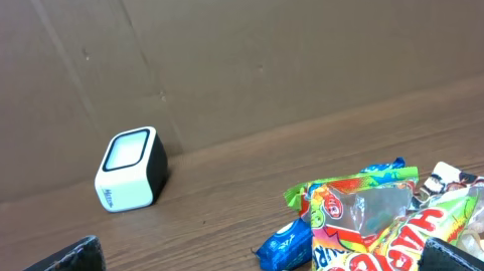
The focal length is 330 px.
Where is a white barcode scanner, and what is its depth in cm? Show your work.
Position in the image: (132, 173)
Edges: (95, 179), (166, 161)
Span in the image = sqrt((166 - 95)^2 + (179 - 161)^2) = 73 px
Physical span: about 11.4 cm
Depth = focal length * physical span / span in the image = 330 * 11.4 / 73 = 51.5 cm
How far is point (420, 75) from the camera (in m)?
0.61
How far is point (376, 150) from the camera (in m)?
0.47
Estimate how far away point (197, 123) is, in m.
0.64
